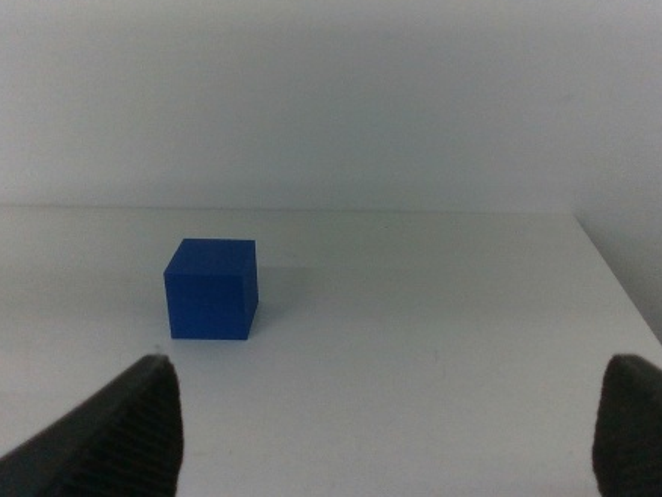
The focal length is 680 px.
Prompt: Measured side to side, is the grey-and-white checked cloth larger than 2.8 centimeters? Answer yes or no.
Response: I can't tell, because I don't see any grey-and-white checked cloth.

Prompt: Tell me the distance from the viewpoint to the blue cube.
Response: ~43.7 centimeters

